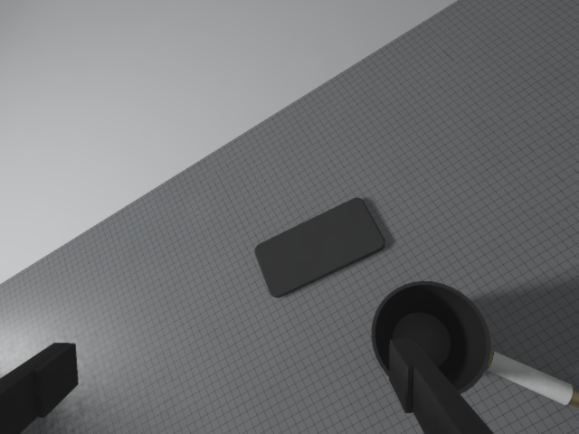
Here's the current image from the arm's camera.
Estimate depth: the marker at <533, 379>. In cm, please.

34.0 centimetres

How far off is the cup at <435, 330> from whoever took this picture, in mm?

387 millimetres

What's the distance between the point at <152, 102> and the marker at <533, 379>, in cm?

174.8 centimetres

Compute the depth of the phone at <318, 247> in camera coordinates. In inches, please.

17.4 inches

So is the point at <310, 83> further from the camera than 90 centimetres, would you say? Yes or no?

yes

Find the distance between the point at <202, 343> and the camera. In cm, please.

44.9 centimetres

